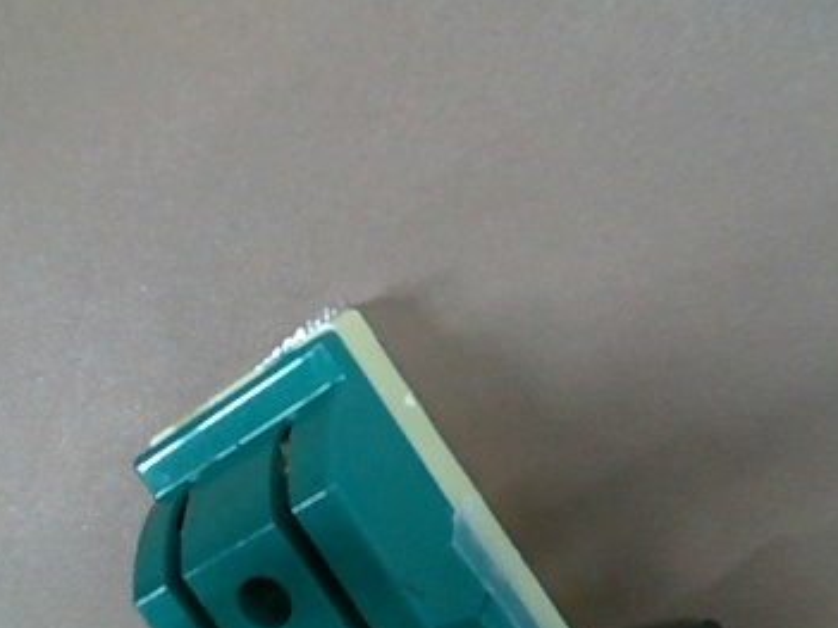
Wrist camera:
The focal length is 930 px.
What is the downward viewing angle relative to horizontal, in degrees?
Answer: 75
